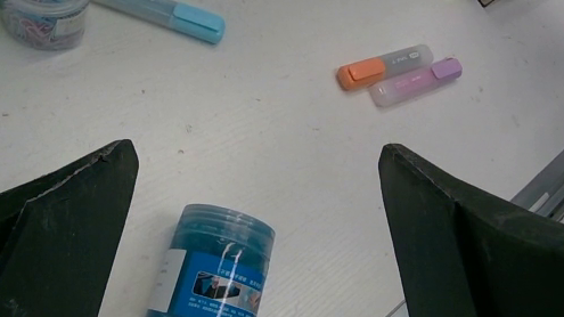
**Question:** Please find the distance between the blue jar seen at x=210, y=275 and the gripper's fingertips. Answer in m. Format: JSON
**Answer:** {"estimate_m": 0.134}

